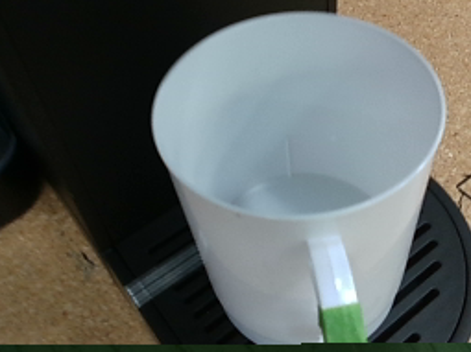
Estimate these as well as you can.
| the cup at column 303, row 131 actual length | 10.2 centimetres |
| depth of the drip base grille at column 446, row 269 | 19.6 centimetres |
| the cup at column 303, row 131 z distance from camera | 19.8 centimetres |
| the cup at column 303, row 131 est. width | 6.7 centimetres |
